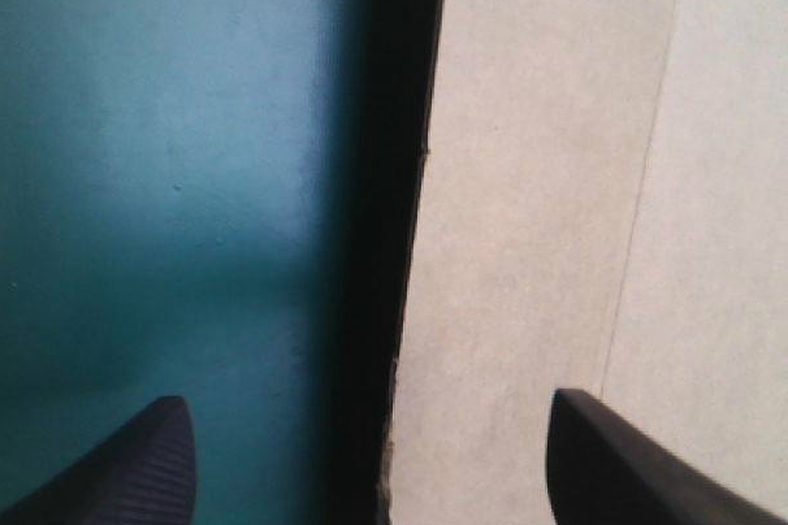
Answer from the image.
The planar move that aligns the end effector with the board located at (541, 251) is 4.7 cm to the right and 1.4 cm up.
Depth-wise, along the approach, the board located at (541, 251) lies in front of the fingers by 6.6 cm.
